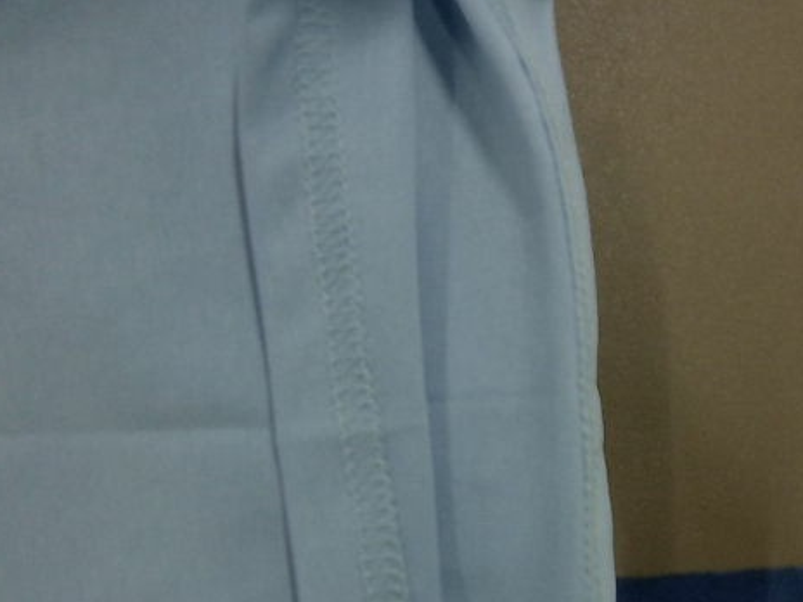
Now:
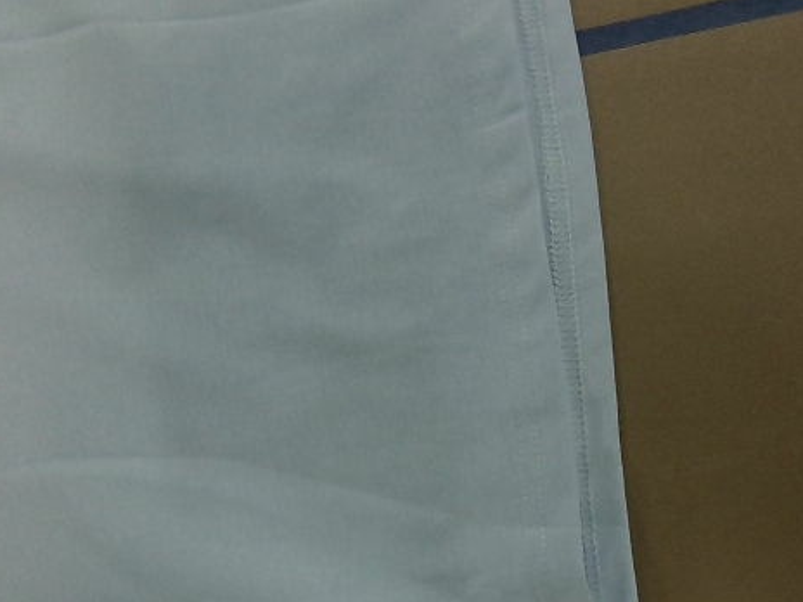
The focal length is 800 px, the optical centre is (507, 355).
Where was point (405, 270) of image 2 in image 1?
out of view
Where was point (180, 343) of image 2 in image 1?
out of view
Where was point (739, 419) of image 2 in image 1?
out of view
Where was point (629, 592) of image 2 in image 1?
out of view
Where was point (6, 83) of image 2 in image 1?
out of view
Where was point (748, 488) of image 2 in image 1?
out of view
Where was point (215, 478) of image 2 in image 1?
out of view
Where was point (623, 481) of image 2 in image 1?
out of view
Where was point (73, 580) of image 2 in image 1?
out of view
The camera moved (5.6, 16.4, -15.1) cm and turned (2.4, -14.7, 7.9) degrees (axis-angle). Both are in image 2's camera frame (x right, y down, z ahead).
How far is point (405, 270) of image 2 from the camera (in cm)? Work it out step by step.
Match in image 1: out of view, so can't triangulate
Depth ≈ 29.3 cm
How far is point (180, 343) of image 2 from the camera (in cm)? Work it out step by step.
Match in image 1: out of view, so can't triangulate
Depth ≈ 30.2 cm
